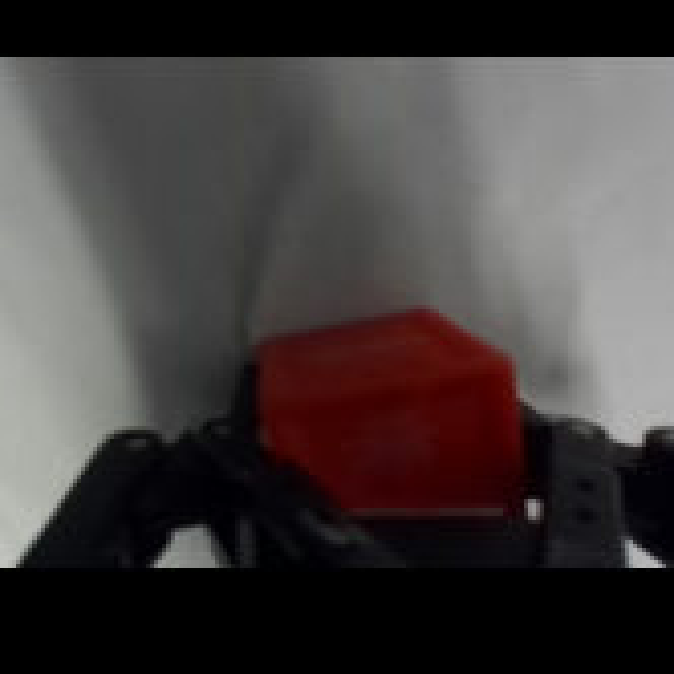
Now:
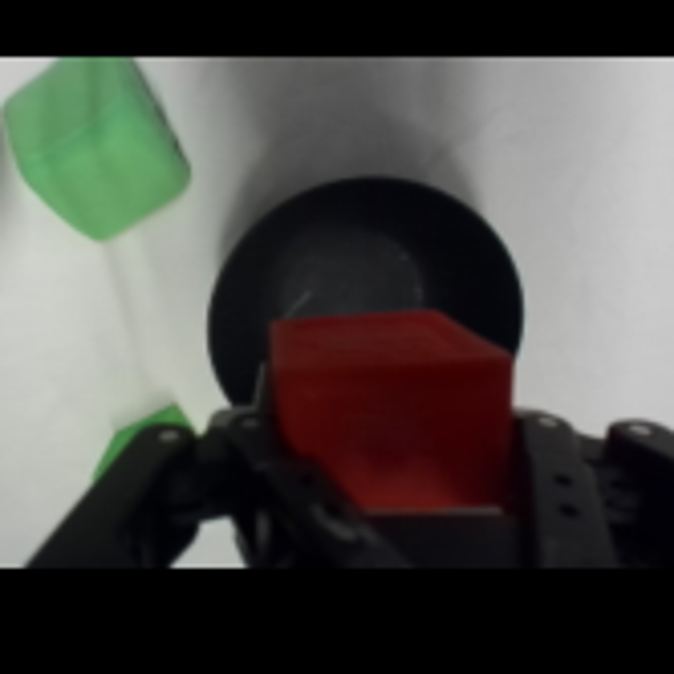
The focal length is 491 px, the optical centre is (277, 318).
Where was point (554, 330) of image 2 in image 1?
out of view
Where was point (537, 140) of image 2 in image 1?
out of view
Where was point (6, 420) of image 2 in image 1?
out of view
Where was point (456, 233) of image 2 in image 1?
out of view
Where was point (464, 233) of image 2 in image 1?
out of view
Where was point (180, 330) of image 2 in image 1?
out of view
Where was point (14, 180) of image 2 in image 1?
out of view
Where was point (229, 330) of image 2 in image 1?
out of view
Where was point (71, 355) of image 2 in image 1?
out of view
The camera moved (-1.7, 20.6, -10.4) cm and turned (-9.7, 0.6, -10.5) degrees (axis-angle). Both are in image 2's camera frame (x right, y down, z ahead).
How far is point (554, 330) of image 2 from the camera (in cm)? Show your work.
Same point in image 1: out of view, so can't triangulate
Estimated depth ≈ 33.3 cm
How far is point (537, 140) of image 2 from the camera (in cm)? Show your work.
Same point in image 1: out of view, so can't triangulate
Estimated depth ≈ 29.2 cm
